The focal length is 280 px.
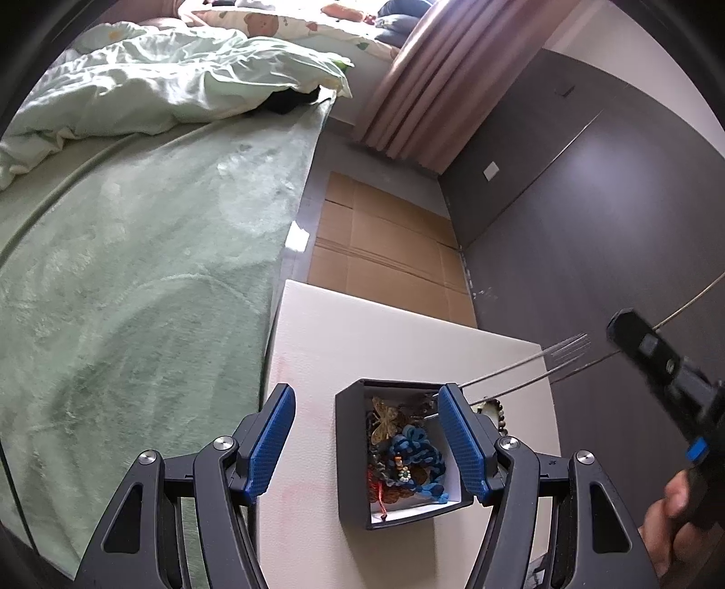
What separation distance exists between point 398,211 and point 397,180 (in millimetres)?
292

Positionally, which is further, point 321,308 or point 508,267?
point 508,267

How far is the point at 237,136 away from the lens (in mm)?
367

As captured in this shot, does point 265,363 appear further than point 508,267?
No

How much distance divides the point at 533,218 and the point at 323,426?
1.034m

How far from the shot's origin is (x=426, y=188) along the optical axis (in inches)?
57.75

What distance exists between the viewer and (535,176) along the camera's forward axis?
0.862 m

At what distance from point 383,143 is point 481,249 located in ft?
2.592

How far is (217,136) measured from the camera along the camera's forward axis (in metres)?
0.344

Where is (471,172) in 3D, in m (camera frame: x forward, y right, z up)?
(1.262, 0.566, 0.756)

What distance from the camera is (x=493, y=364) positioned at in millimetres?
355

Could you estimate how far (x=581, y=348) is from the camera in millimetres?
613

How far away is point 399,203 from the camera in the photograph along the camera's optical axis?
126.0cm

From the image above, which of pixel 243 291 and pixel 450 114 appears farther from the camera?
pixel 450 114

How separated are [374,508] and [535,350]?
37.7 cm

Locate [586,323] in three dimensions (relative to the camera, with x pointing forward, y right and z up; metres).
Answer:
(0.615, 0.633, -0.024)

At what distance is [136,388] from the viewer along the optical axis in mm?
165

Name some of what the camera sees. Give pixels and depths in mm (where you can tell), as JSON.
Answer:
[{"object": "gold butterfly ornament", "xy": [386, 419], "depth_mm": 223}, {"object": "dark jewelry box", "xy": [350, 457], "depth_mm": 192}, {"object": "green-sheeted bed", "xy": [150, 253], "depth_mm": 220}, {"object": "beaded bracelet", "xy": [499, 414]}, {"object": "white tabletop", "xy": [386, 335], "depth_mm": 304}]
